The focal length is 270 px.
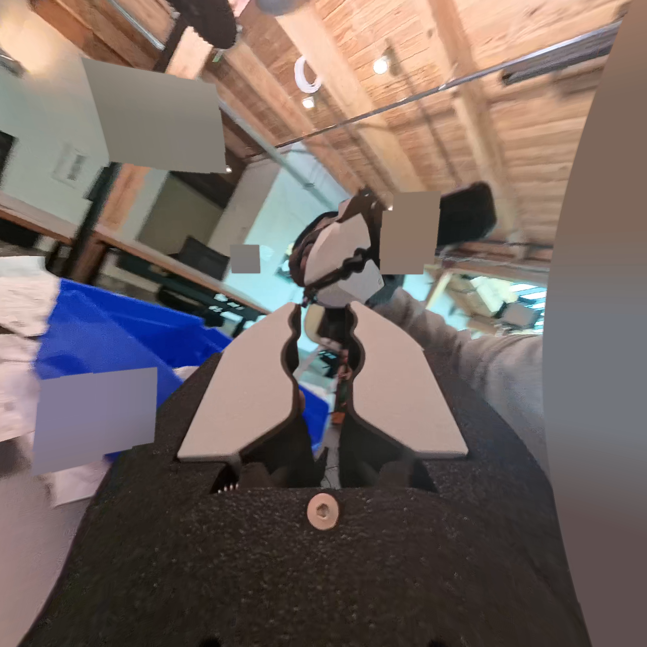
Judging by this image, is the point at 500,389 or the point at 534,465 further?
the point at 500,389

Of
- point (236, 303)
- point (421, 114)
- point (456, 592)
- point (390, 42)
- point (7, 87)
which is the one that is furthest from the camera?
point (7, 87)

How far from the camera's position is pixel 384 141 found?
3.52 m

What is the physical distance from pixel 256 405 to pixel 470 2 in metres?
3.25

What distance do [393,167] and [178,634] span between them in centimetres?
442.4

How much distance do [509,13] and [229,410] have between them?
321.8cm

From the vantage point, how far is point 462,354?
1.347ft

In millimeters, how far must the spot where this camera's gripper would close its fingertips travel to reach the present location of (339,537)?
108

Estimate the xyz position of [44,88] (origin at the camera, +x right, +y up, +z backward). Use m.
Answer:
(-4.631, 3.903, -4.514)

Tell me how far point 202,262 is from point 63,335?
260.1 centimetres

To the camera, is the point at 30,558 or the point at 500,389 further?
the point at 500,389

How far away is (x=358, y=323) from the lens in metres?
0.11

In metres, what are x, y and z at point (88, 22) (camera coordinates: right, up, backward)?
(-3.556, 4.554, -4.101)

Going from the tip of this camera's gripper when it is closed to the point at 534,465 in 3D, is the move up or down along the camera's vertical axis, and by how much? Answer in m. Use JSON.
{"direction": "down", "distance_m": 0.040}

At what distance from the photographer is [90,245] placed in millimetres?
1811

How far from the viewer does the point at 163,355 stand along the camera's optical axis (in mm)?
438

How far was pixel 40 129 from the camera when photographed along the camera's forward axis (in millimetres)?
4626

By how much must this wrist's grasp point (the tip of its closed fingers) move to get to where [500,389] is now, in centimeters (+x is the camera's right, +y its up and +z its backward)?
(22.0, -9.1, -19.3)

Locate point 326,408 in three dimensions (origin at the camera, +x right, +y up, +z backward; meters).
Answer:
(0.004, -0.119, -0.382)

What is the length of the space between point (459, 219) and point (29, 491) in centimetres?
37.6

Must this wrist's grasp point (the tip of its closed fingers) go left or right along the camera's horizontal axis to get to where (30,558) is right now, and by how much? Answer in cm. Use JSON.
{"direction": "left", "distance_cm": 17.0}

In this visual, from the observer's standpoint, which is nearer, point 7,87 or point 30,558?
point 30,558

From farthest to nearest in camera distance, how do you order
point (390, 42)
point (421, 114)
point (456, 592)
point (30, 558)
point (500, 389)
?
1. point (421, 114)
2. point (390, 42)
3. point (500, 389)
4. point (30, 558)
5. point (456, 592)

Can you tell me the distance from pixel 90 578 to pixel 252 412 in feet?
0.13

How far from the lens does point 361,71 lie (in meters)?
2.94

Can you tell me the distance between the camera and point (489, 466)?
60mm

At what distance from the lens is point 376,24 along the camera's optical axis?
7.998ft
